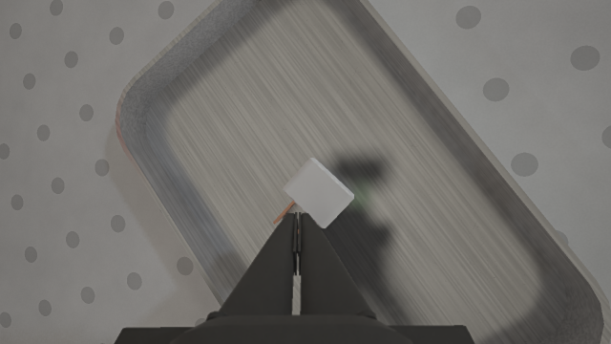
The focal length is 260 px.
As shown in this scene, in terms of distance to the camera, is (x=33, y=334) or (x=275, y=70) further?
(x=33, y=334)

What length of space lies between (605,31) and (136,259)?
0.293 m

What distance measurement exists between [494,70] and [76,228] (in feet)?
0.923

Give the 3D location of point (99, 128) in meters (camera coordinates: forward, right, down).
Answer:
(0.182, -0.143, -0.030)

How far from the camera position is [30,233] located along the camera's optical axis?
7.67 inches

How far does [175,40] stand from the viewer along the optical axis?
145 millimetres

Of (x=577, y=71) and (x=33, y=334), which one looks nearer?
(x=577, y=71)

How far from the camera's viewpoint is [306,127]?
0.151 meters

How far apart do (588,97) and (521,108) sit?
2.9cm

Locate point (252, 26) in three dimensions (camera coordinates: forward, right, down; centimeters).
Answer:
(15.7, -3.2, -8.7)

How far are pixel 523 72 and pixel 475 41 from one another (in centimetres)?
2.8

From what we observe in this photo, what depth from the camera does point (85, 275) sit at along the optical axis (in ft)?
0.608

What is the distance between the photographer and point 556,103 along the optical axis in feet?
0.425

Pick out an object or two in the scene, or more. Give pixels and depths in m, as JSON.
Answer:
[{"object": "tray", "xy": [376, 139], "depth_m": 0.143}, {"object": "plug", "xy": [317, 193], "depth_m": 0.134}]

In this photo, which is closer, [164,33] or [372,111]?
[372,111]

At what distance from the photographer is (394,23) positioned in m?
0.144

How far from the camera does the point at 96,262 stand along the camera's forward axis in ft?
0.602

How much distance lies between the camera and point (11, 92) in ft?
0.648
